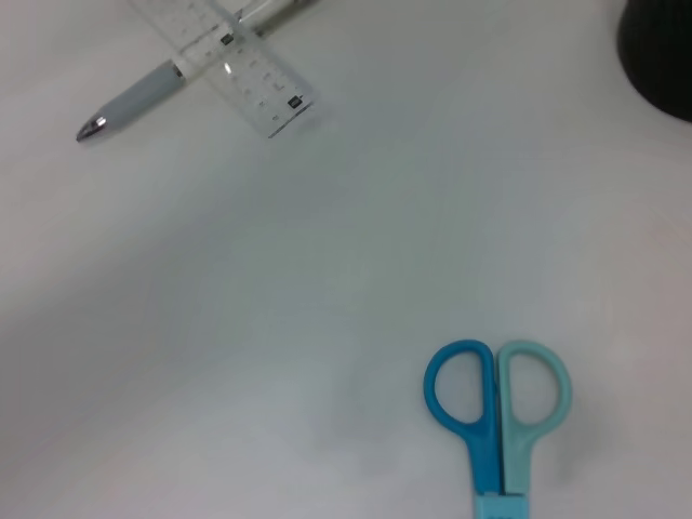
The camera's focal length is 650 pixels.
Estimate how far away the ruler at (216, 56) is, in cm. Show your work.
Physical size ≈ 3.0 cm
Opposite edges: (199, 74), (245, 26)
Size in pixels = √((245 - 199)² + (74 - 26)²) = 66 px
Depth = focal length · physical size / size in pixels = 650 · 3.0 / 66 = 29.5 cm
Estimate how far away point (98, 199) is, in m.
0.290
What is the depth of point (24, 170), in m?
0.299
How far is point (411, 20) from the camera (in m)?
0.297
